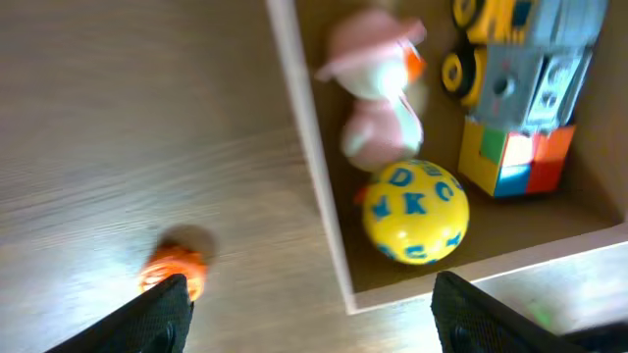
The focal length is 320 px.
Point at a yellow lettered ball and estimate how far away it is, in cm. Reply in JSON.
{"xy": [415, 200], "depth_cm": 18.1}
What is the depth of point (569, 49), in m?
0.17
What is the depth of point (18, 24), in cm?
19.4
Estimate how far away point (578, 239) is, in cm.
20.2
